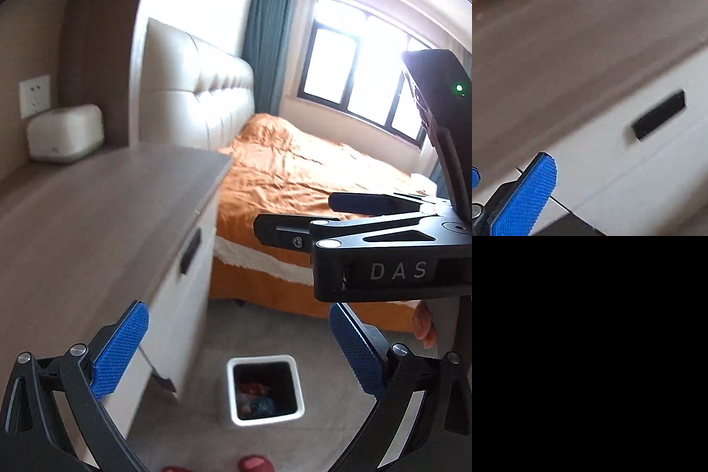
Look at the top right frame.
range to the point at (605, 89) = 0.223 meters
distance the point at (581, 167) to the point at (628, 129) = 0.070 meters
range delta the point at (581, 167) minus the point at (494, 197) = 0.208 meters
the point at (606, 28) to the point at (673, 10) dist = 0.079 meters
